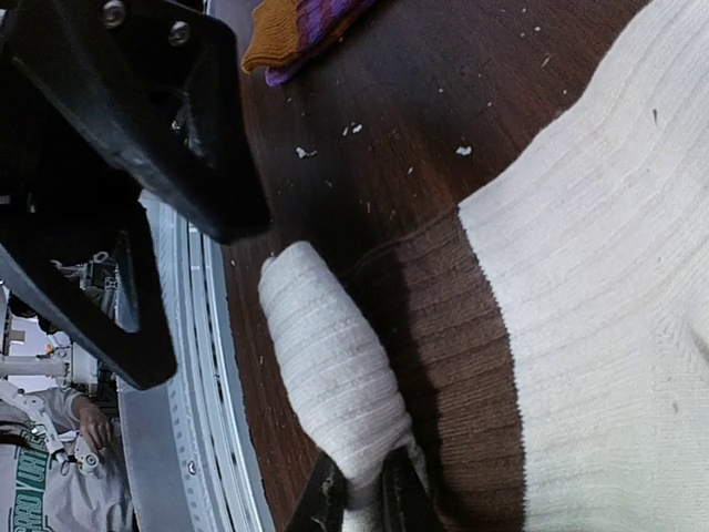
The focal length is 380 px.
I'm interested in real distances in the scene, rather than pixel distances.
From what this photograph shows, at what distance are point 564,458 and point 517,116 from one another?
7.9 centimetres

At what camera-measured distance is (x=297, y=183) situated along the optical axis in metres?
0.152

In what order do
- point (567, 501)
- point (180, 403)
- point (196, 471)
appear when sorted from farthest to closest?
1. point (180, 403)
2. point (196, 471)
3. point (567, 501)

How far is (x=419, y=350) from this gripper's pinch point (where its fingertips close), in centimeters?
3.5

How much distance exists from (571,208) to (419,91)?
0.060 meters

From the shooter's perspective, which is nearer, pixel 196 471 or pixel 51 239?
pixel 51 239

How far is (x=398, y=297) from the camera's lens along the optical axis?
4.11 inches

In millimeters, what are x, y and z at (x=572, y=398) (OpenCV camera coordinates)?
(44, 28, 66)

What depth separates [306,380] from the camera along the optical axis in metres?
0.082

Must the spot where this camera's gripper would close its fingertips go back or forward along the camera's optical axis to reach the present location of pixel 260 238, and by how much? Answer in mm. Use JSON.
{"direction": "forward", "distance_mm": 78}

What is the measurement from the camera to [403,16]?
4.51 inches

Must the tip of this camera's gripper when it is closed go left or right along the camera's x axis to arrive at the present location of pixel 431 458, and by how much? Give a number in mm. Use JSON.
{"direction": "right", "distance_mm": 17}

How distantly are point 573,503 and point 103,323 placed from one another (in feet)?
0.392

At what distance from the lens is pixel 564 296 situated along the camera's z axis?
0.070 metres

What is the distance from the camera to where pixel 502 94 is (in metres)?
0.085

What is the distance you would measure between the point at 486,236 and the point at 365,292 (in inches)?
1.69

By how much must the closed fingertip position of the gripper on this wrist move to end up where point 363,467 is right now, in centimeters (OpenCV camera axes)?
(-0.1, -1.2, -2.1)

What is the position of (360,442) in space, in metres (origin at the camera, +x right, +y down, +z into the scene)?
(0.000, 0.038, 0.073)

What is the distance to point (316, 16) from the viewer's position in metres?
0.145

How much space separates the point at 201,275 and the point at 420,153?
0.580ft

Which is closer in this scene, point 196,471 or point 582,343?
point 582,343

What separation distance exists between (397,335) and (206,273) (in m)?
0.160

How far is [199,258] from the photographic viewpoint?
23.5cm

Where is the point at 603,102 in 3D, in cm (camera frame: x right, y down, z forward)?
(5.3, -3.5, 6.5)

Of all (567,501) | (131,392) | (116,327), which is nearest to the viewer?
(567,501)

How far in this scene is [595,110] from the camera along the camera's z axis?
6.6 cm

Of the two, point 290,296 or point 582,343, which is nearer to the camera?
point 582,343
